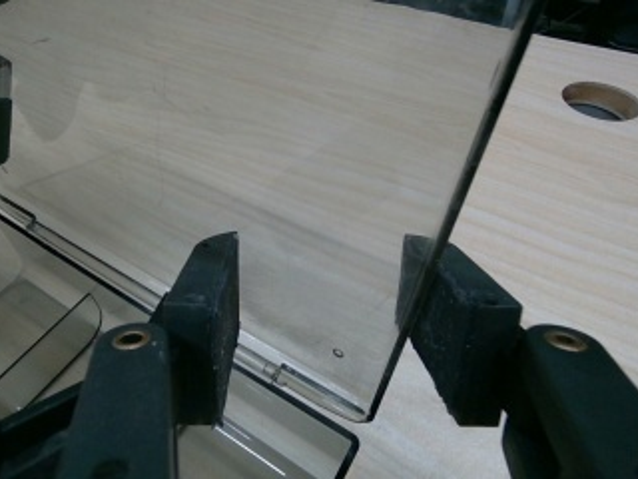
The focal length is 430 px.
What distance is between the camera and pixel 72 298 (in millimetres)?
198

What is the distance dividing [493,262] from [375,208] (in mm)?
162

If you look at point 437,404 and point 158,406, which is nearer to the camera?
point 158,406

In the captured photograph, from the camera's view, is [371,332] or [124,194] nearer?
[371,332]

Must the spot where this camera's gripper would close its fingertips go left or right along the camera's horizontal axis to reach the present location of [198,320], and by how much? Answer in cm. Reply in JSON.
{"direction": "left", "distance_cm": 1.9}

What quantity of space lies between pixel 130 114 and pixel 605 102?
1.149 ft

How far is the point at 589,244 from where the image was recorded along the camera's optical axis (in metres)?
0.230

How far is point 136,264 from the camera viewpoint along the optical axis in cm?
15.1

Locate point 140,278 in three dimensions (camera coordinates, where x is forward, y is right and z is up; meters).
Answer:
(0.148, -0.063, -0.014)

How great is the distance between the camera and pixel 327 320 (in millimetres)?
98

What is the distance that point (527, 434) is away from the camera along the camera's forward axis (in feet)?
0.228

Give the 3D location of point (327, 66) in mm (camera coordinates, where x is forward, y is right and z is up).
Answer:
(66, 1, 26)

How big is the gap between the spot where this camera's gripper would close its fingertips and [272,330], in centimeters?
2.2

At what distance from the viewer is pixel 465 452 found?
163 millimetres

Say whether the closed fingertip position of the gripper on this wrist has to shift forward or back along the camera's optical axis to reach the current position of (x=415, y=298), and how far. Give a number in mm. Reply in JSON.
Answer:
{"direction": "back", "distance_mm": 28}

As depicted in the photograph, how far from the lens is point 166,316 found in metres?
0.070

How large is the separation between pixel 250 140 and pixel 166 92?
0.022m

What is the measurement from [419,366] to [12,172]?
185 millimetres

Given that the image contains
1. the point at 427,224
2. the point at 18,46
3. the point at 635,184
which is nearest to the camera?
the point at 427,224

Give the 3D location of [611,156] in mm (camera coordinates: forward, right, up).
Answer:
(277, 176, 50)

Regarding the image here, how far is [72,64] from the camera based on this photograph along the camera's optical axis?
102 millimetres

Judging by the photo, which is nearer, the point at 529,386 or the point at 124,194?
the point at 529,386

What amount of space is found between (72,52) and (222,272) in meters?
0.068

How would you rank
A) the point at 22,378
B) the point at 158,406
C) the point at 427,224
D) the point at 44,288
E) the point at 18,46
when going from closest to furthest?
the point at 158,406, the point at 427,224, the point at 18,46, the point at 22,378, the point at 44,288

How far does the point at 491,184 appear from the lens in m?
0.258

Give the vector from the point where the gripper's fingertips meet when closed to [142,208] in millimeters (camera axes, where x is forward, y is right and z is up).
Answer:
(13, -52, 16)

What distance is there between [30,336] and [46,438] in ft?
0.507
